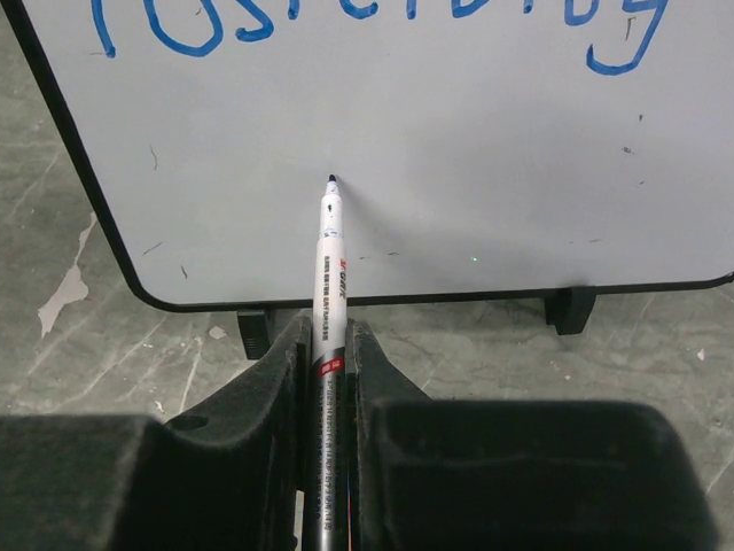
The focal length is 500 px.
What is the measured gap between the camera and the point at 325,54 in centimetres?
15.9

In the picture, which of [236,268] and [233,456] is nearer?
[233,456]

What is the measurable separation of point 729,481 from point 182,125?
0.323 metres

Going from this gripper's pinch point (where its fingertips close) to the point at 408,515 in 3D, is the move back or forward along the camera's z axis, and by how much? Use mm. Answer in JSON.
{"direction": "back", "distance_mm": 114}

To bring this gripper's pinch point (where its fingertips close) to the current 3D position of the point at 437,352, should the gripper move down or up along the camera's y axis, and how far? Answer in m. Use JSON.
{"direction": "down", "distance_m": 0.023}

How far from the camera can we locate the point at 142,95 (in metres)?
0.164

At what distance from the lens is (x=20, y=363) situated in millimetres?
248

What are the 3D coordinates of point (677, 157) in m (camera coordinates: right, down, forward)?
(0.122, -0.046, 0.197)

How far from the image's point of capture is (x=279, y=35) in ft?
0.502

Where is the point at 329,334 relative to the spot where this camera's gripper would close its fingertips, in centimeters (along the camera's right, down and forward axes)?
(-0.1, -0.2, -1.1)

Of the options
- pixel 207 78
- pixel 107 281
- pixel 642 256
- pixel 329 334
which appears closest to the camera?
pixel 329 334

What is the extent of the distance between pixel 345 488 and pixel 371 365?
0.027m

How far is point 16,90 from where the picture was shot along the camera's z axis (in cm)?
26.7

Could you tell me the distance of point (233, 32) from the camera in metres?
0.152

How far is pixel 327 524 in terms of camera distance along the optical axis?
0.338ft

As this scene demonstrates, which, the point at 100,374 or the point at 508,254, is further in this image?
the point at 100,374

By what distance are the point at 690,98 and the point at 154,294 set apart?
23.3 cm

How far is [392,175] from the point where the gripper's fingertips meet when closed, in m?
0.075

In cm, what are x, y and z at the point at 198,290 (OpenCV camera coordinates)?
(-7.9, 0.7, 23.0)

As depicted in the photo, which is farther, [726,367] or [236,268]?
[726,367]

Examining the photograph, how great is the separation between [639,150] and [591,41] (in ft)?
0.173

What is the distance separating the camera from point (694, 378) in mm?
277

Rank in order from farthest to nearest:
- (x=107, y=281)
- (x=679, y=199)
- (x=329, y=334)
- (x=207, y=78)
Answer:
1. (x=107, y=281)
2. (x=679, y=199)
3. (x=207, y=78)
4. (x=329, y=334)

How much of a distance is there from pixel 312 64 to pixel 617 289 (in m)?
0.184

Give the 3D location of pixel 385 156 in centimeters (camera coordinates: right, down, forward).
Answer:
(0.7, -4.5, 18.7)

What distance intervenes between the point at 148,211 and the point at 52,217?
0.101 meters

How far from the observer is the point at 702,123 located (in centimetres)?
18.7
